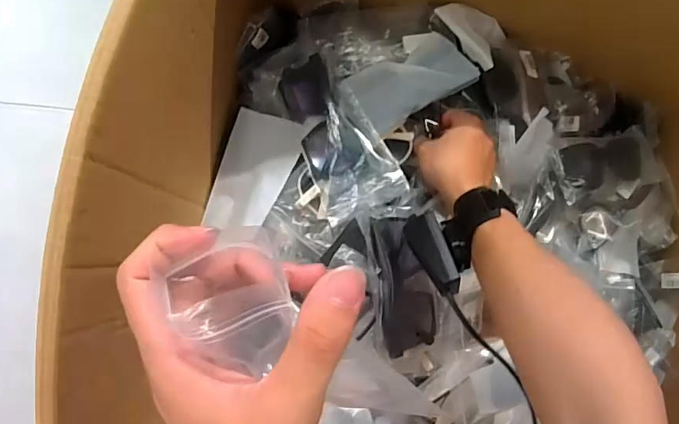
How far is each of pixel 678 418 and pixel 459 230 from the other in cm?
42.4

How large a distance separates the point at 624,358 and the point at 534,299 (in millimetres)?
75

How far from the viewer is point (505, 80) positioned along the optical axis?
519mm

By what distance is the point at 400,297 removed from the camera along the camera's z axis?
17.81 inches

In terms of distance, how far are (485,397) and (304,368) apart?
39.4 cm

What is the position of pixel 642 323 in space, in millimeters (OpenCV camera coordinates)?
(392, 135, 520)

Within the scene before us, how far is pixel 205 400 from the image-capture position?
17.0 centimetres

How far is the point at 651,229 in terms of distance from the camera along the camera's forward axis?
1.822 ft

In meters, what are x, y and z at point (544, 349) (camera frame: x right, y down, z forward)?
(0.127, 0.083, 0.271)

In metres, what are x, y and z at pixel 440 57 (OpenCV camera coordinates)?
(0.105, -0.169, 0.493)

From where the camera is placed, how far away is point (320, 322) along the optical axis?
16.6 cm

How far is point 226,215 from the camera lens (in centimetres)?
48.9

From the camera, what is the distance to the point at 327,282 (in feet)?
0.562

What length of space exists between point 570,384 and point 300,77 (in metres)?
0.393

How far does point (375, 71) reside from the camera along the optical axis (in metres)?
0.487

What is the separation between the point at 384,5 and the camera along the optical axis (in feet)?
1.725
